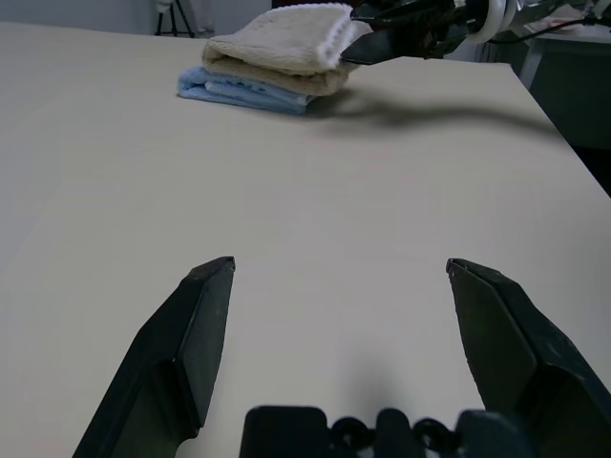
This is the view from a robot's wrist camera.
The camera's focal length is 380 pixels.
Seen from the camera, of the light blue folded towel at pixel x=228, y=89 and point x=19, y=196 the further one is the light blue folded towel at pixel x=228, y=89.
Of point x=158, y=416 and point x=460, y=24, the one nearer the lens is point x=158, y=416.
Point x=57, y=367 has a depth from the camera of 0.18 meters.
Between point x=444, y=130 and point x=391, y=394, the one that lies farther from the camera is point x=444, y=130.
